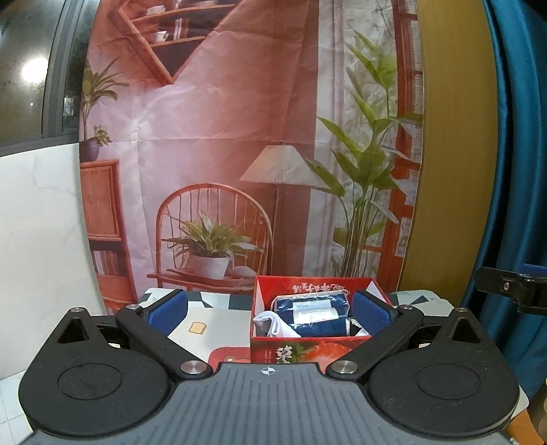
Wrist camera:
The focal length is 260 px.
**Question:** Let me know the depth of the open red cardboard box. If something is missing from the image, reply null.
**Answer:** About 15.9 inches

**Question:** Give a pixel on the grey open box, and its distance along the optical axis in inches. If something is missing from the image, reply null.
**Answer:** null

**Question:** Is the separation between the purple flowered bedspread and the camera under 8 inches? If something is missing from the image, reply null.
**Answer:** null

